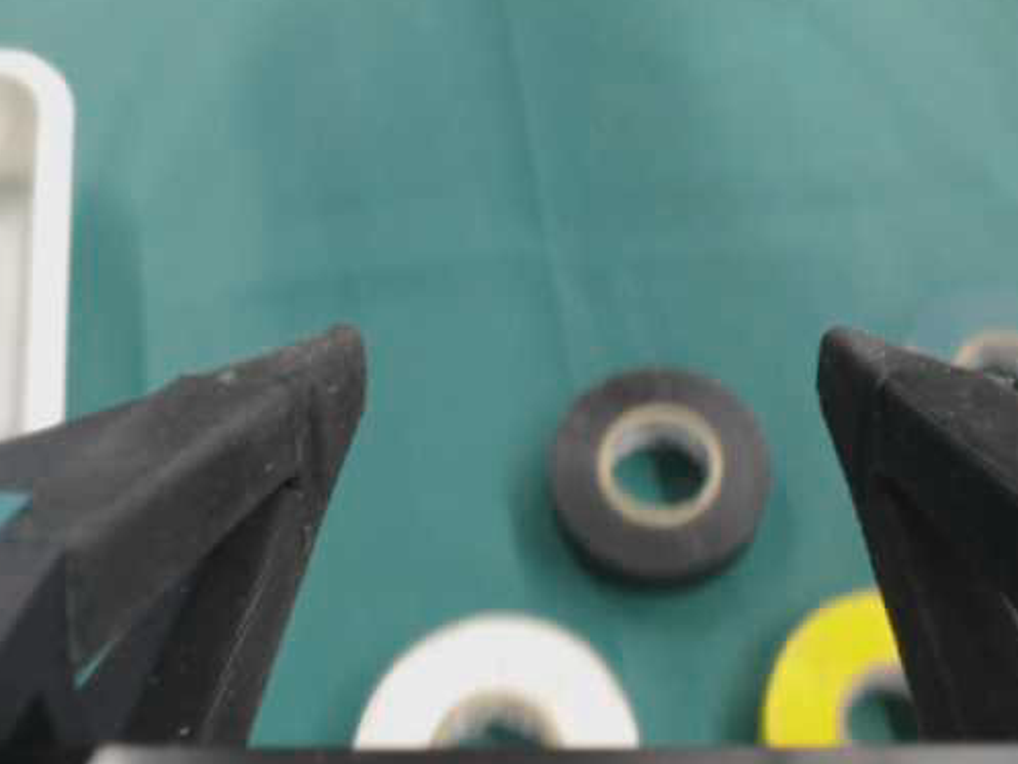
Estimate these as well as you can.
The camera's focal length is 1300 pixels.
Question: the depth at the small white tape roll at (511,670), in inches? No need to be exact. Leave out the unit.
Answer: 14

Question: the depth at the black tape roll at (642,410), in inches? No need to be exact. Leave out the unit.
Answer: 16

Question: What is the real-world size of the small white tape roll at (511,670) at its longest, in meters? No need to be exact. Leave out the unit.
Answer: 0.06

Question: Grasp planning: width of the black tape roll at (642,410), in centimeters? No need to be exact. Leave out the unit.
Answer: 7

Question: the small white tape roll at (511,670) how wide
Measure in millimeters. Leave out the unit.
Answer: 30

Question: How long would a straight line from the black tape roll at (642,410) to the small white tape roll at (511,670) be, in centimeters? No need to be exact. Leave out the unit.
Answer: 9

